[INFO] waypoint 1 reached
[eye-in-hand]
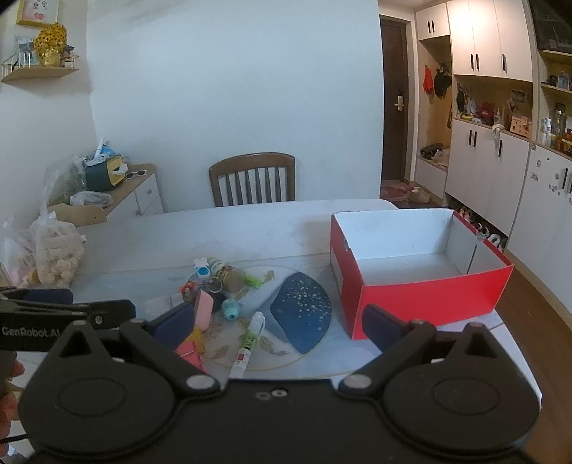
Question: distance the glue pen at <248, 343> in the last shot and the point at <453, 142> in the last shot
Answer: Approximately 2.67 metres.

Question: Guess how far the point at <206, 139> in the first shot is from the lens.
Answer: Approximately 1.28 metres.

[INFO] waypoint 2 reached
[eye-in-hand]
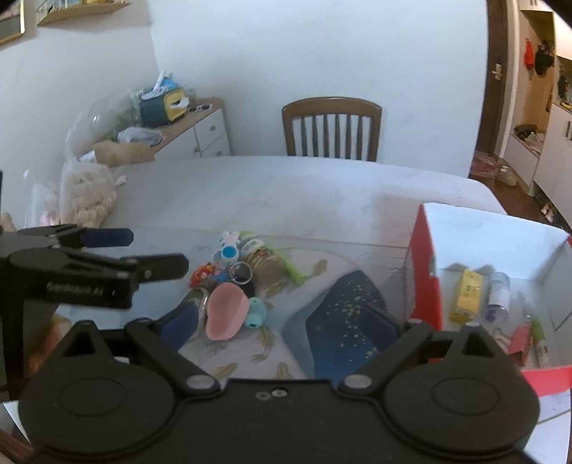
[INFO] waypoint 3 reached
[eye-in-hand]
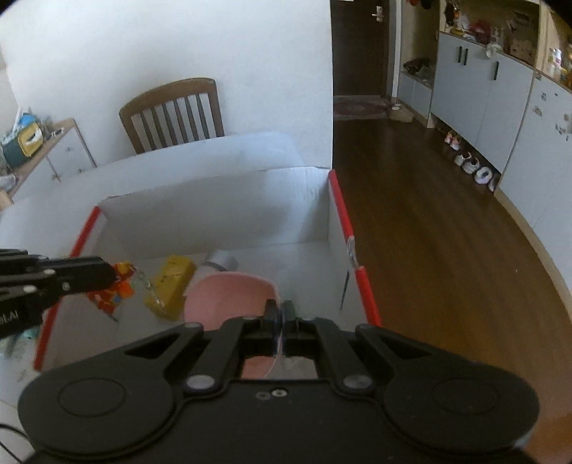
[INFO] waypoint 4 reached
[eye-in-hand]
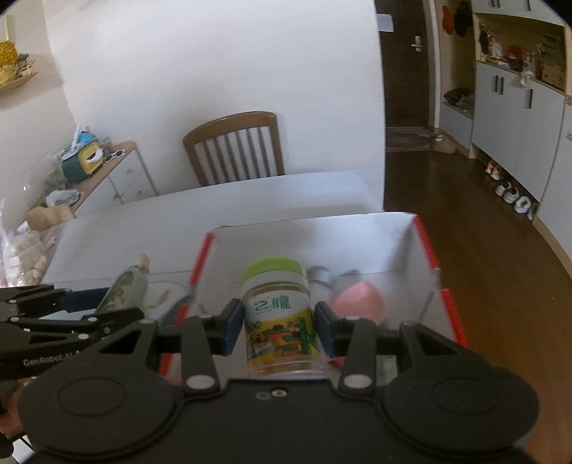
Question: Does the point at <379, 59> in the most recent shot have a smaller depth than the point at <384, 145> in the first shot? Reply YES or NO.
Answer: YES.

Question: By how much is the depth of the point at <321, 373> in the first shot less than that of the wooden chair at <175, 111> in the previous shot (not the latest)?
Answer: 0.72 metres.

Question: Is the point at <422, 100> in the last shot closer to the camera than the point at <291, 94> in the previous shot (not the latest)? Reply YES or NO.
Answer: NO.

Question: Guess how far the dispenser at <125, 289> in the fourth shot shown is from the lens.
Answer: Approximately 0.19 metres.

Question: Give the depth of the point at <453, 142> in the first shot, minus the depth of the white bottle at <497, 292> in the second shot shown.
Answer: 1.80 metres.

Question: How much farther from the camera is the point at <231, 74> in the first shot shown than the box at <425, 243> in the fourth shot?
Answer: 0.84 metres.

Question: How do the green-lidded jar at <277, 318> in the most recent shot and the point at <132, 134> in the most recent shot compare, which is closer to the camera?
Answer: The green-lidded jar at <277, 318> in the most recent shot.

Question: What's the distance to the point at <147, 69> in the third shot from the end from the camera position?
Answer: Approximately 1.01 metres.

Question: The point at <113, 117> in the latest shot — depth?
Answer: Approximately 1.09 metres.

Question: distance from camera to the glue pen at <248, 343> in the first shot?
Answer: Approximately 0.35 metres.

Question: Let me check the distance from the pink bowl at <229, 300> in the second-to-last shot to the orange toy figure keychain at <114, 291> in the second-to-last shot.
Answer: Approximately 0.08 metres.

